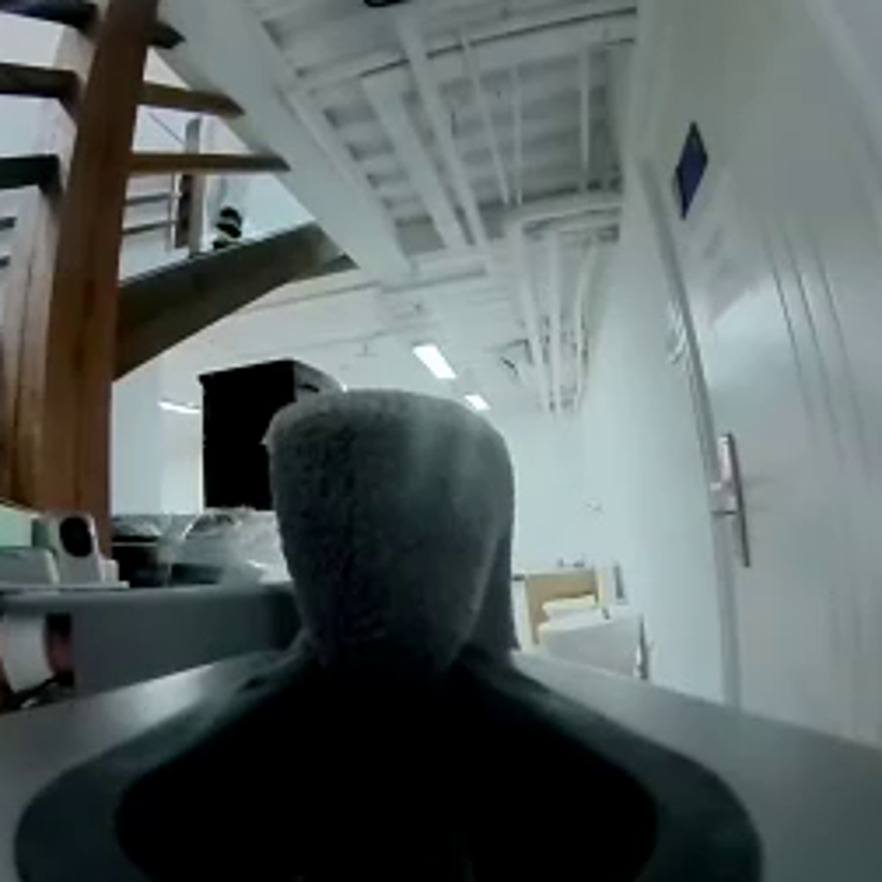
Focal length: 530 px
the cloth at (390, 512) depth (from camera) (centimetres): 8.9
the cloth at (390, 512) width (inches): 1.7
